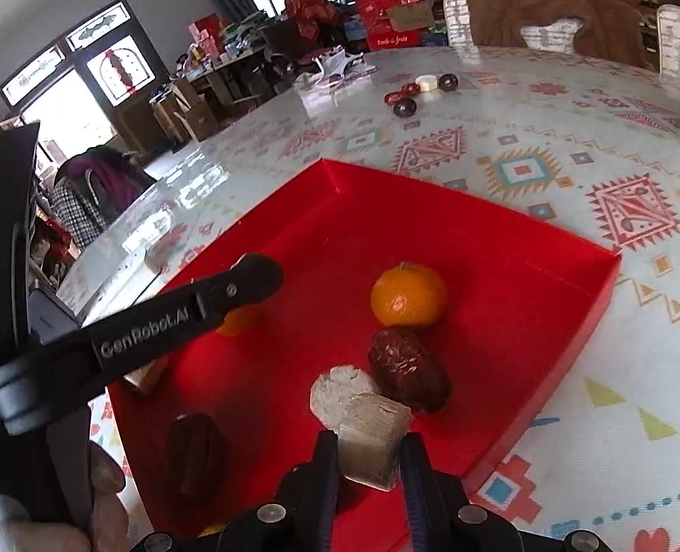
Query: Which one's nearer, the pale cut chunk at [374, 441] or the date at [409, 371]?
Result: The pale cut chunk
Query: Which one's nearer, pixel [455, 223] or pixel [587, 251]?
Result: Pixel [587, 251]
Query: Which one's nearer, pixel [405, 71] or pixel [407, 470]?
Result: Pixel [407, 470]
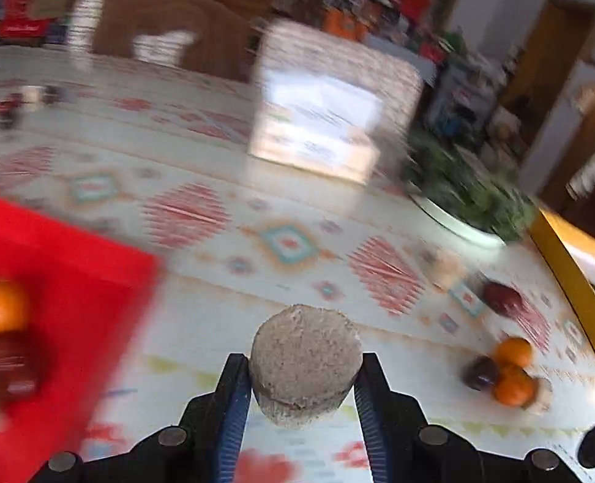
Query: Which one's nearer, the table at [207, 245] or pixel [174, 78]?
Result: The table at [207, 245]
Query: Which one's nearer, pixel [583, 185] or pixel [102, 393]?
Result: Pixel [102, 393]
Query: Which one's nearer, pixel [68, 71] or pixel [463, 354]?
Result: Pixel [463, 354]
